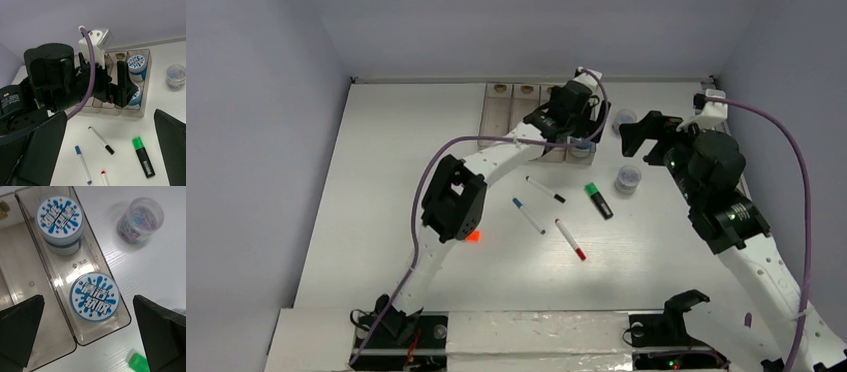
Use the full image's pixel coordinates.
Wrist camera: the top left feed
The camera sees the blue-capped pen near (83, 164) at a depth of 45.6cm.
Between the black-capped pen near (101, 140) and the green highlighter near (142, 157), the greater distance from the camera belongs to the black-capped pen.
The real-world width of the green highlighter near (142, 157) is close to 2.6cm.
